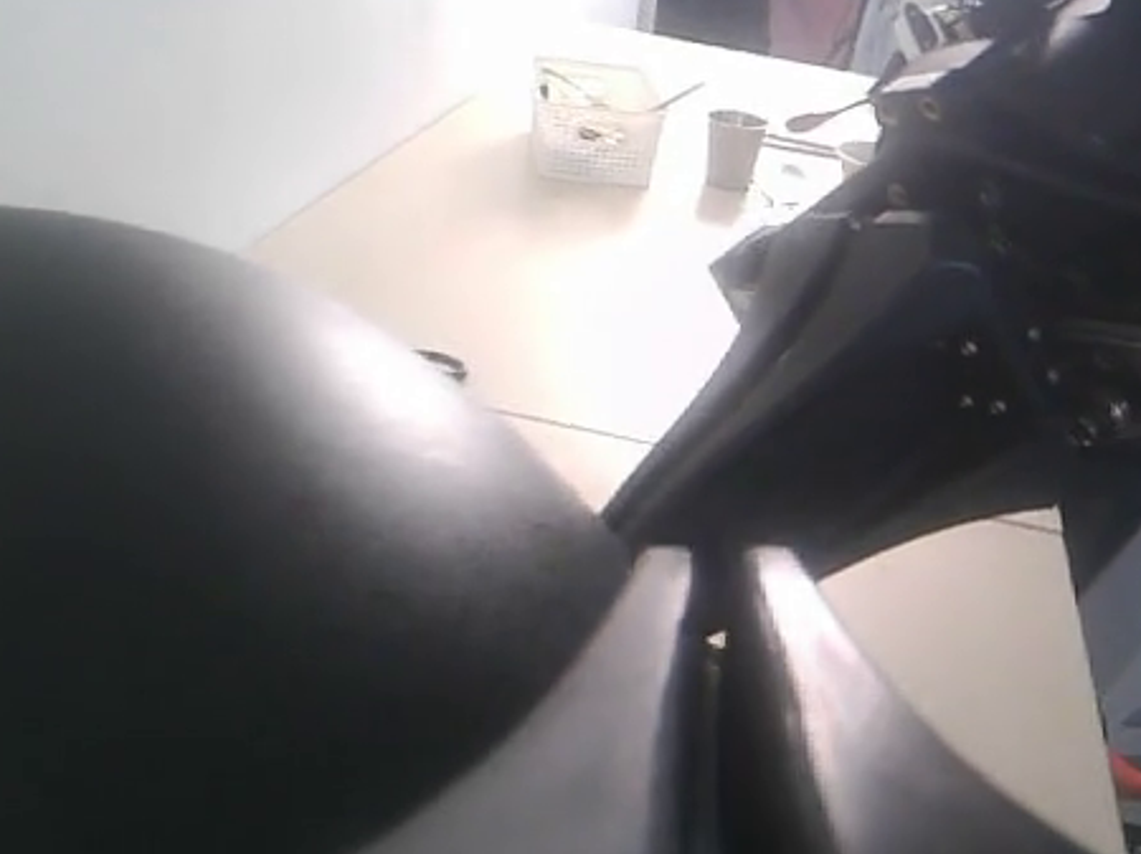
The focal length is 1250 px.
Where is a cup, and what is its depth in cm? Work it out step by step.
Pixel: (734, 145)
Opposite edges: (733, 194), (738, 110)
Apparent span = √((738 - 733)² + (194 - 110)²) = 84 px
Actual span ≈ 8.5 cm
Depth = focal length · actual span / apparent span = 1250 · 8.5 / 84 = 126.5 cm
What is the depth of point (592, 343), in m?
0.923
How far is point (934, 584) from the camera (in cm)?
70.7
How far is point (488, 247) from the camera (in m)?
1.063
